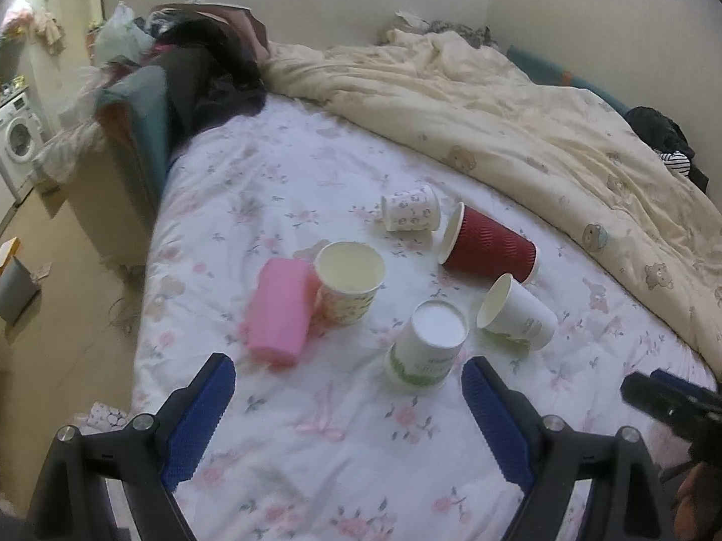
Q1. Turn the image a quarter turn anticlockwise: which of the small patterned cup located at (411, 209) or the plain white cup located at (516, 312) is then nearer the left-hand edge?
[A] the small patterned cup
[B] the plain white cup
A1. [A] the small patterned cup

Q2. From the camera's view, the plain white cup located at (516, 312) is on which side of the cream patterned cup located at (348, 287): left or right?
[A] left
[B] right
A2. [B] right

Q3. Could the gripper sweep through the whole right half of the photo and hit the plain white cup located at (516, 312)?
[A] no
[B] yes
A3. [B] yes

